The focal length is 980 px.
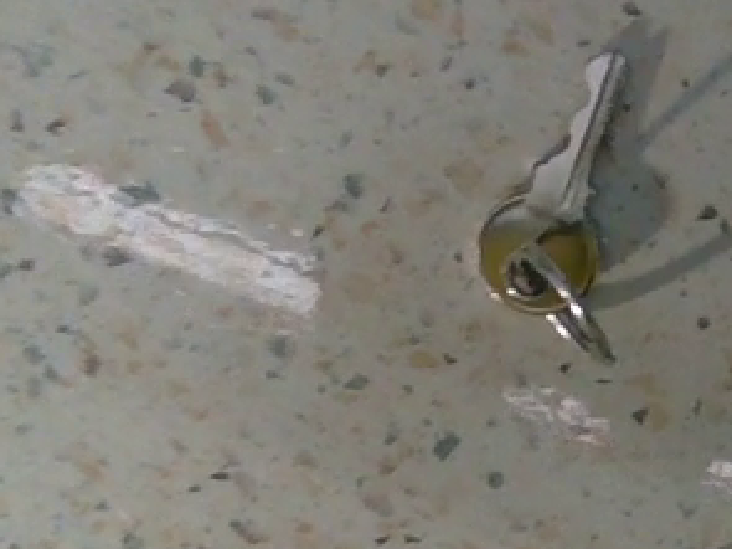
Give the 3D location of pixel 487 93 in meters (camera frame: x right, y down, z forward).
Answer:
(0.013, -0.020, 0.105)

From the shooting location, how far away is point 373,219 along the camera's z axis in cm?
11.4

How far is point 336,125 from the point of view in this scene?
0.112 meters

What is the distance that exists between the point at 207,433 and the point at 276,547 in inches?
0.71

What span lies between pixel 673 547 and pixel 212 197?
7.0 cm

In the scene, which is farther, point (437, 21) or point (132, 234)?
point (132, 234)

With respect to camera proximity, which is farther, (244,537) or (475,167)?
(244,537)

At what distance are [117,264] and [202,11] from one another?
0.111ft

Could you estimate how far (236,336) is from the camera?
12.4 cm

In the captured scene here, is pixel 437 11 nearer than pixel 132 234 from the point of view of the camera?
Yes

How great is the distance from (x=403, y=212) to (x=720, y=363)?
0.040 metres

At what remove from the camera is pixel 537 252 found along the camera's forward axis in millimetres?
108

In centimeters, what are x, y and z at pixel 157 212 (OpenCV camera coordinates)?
(-2.5, -0.8, 12.2)

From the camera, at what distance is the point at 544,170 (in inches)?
4.15

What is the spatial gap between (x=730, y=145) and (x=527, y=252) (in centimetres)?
2.5

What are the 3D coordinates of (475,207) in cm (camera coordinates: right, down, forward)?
(1.2, -0.8, 10.9)

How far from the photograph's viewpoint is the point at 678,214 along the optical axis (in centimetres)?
10.2

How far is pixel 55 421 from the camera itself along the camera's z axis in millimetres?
137

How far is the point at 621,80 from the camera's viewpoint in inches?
3.93

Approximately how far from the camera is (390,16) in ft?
0.347

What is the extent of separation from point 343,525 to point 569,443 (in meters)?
0.033
